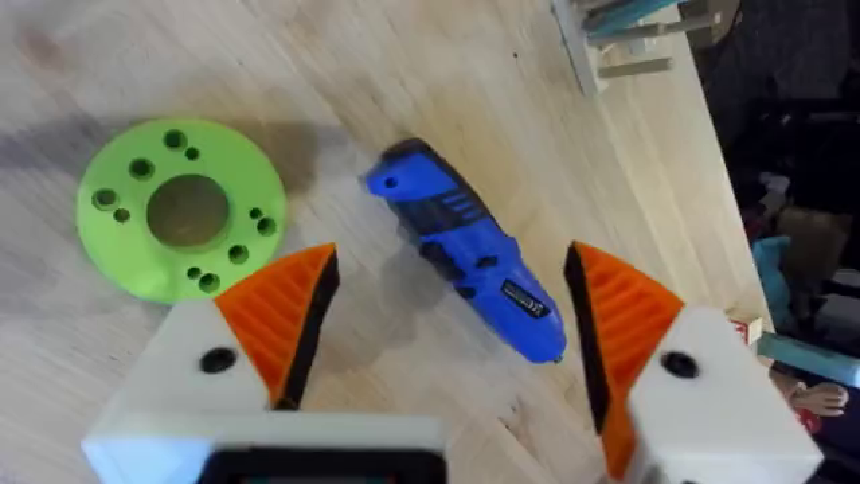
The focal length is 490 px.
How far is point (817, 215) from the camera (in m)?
1.963
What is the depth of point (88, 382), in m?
0.234
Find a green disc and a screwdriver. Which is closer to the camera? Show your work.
Green disc: at (182, 209), depth ≈ 24.3 cm
Screwdriver: at (468, 269), depth ≈ 30.9 cm
Compare the depths: 24.3 < 30.9
Closer: green disc
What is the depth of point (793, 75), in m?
2.466
